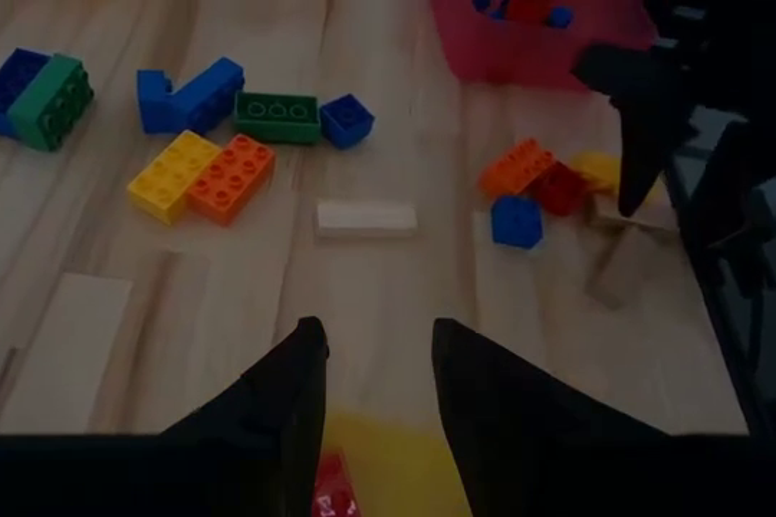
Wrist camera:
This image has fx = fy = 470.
As seen in the picture, which way should the gripper move horizontally to make room between itself and the green block at (45, 112)? Answer in JSON.
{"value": "right"}
If the small block at (345, 217) were picked up and set down at the green block at (45, 112), which way would it have moved across the image: left or right? Answer in JSON.
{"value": "left"}
In the photo, compared with the green block at (45, 112), is the small block at (345, 217) down or up? Answer in JSON.
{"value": "down"}
